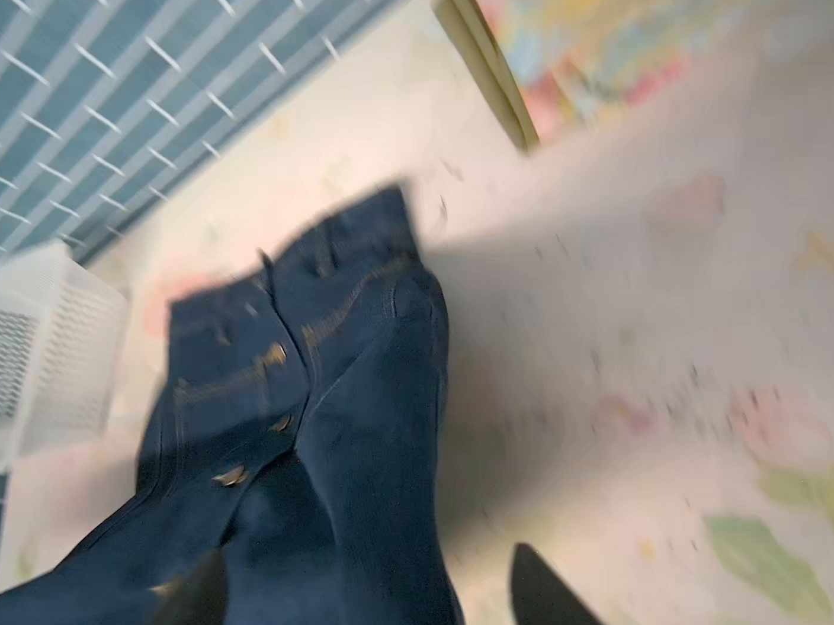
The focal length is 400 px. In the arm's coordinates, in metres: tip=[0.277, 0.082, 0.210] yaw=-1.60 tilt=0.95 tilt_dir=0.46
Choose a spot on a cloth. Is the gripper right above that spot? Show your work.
Cloth: at (303, 321)
Going straight down, the gripper lands at: (532, 514)
Offset right in the picture ≈ -0.187 m
Offset up in the picture ≈ 0.159 m
Picture right, in the arm's axes = (cos(yaw), sin(yaw)) = (cos(-1.60), sin(-1.60)) = (-0.029, -1.000)
Picture up, in the arm's axes = (-sin(yaw), cos(yaw)) = (1.000, -0.029)
Move = offset right · picture right + offset up · picture up = -0.187 · (-0.029, -1.000) + 0.159 · (1.000, -0.029) = (0.164, 0.182) m
Target = tip + move = (0.277, 0.082) + (0.164, 0.182) = (0.441, 0.264) m
Distance to move = √(0.164² + 0.182²) = 0.245 m
Lined up (within 0.02 m)? 0.245 ≥ 0.02, so no
